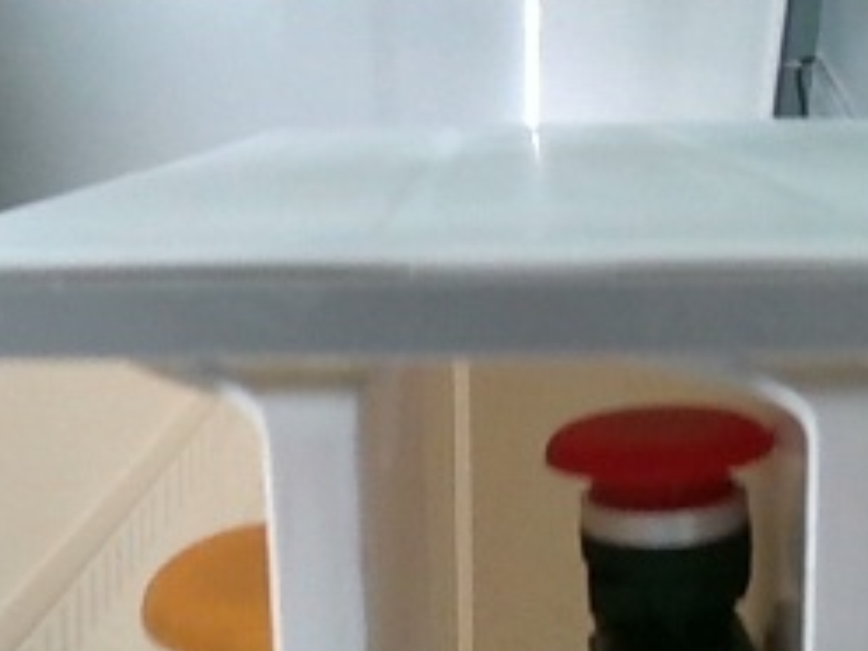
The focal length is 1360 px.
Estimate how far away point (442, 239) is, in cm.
17.7
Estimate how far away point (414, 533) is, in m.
0.199
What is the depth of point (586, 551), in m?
0.236
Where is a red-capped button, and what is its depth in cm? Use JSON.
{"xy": [659, 453], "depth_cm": 22.5}
